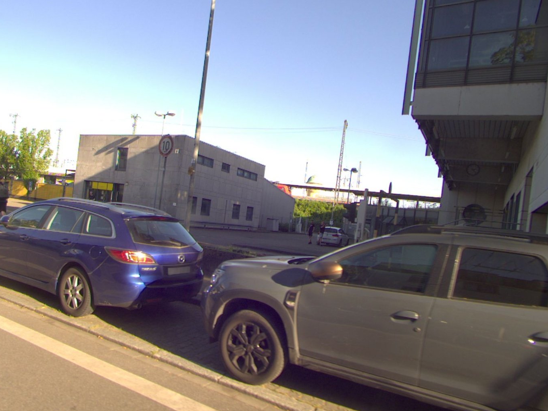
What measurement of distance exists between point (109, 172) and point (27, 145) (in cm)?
1580

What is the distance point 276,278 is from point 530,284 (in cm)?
225

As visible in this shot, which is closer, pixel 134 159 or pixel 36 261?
pixel 36 261

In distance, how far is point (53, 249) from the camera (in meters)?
5.18

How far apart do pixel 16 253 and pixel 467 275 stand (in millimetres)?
5811

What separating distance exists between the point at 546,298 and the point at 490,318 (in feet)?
1.38

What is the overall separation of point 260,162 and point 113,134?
589 inches

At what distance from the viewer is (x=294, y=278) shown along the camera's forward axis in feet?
12.0

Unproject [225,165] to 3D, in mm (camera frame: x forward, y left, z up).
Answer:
(37189, 4662, 3542)

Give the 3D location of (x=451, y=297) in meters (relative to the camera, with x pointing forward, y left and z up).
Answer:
(3.18, -1.35, -0.68)

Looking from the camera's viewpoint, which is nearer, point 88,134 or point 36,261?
point 36,261

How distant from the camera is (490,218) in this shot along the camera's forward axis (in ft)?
108

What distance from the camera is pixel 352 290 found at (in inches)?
136

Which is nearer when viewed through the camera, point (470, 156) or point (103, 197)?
point (470, 156)

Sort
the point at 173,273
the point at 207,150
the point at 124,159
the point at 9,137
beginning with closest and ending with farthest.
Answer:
the point at 173,273, the point at 207,150, the point at 124,159, the point at 9,137

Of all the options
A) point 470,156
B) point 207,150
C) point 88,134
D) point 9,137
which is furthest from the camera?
point 9,137

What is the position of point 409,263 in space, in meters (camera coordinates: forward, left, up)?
(3.41, -1.12, -0.47)

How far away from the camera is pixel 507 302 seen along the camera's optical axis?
3.15m

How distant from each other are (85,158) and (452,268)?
36.6 metres

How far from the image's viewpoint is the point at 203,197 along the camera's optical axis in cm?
3242

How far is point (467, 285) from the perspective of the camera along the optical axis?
329 centimetres

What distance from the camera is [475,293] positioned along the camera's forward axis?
315 cm

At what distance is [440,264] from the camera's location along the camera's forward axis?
10.7ft
